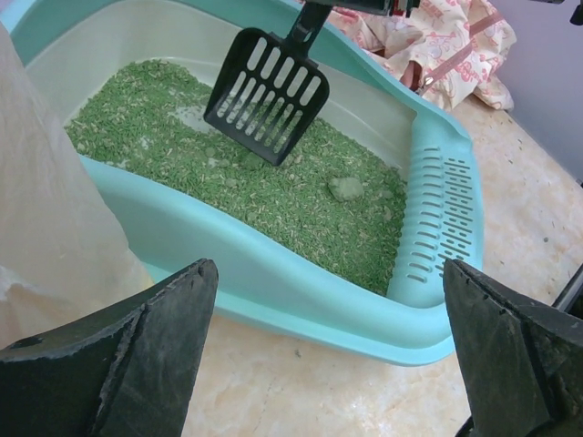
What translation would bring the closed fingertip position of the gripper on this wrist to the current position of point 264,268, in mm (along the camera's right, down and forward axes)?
(-32, 15, 128)

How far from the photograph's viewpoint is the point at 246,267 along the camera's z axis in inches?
10.95

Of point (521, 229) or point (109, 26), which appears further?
point (521, 229)

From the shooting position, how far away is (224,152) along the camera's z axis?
48.4 cm

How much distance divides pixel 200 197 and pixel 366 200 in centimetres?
20.2

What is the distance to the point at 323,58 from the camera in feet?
1.519

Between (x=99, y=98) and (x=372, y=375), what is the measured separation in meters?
0.430

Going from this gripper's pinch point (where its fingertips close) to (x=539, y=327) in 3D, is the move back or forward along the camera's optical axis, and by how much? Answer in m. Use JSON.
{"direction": "back", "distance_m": 0.070}

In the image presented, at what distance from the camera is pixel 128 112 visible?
47.2cm

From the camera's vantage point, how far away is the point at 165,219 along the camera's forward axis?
26.3 cm

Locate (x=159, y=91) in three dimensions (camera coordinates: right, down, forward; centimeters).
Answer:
(-16.3, -15.9, 50.7)

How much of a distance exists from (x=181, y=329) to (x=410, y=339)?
0.804 feet

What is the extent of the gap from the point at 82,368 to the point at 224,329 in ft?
1.067

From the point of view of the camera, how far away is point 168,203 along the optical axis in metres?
0.259

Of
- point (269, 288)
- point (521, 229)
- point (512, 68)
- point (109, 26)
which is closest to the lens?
point (269, 288)

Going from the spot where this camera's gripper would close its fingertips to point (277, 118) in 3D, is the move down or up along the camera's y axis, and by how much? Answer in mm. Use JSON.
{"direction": "up", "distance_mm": 121}

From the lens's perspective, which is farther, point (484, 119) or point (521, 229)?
point (484, 119)

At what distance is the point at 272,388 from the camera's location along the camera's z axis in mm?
372

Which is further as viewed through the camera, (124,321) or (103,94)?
(103,94)

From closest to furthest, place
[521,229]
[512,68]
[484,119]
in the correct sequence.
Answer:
[521,229], [484,119], [512,68]

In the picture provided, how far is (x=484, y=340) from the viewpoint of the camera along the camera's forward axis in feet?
0.341

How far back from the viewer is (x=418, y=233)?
15.17 inches

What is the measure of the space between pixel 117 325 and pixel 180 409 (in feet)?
0.146

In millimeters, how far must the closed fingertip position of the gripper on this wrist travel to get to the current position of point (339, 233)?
317

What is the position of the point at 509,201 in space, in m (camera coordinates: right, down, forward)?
(0.339, -0.026, 0.580)

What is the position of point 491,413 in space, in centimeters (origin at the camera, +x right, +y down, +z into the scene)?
(5.4, 5.3, 10.0)

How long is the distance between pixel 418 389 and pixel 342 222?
0.202 m
